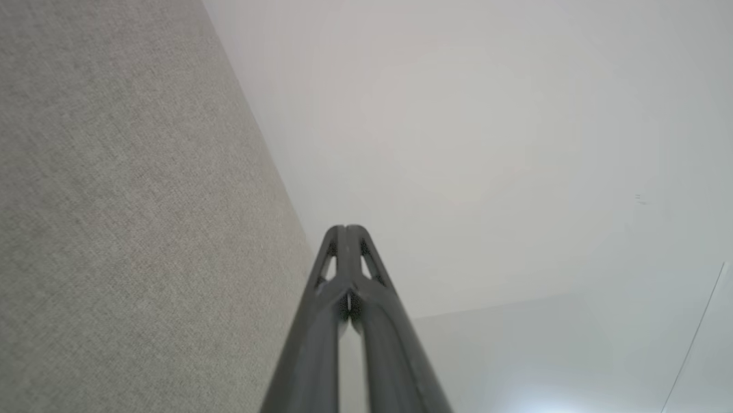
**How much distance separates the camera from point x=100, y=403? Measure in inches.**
6.3 inches.

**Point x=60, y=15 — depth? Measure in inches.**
6.7 inches.

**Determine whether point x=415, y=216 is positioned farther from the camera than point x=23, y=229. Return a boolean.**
True

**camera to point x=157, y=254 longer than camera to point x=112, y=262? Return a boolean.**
True

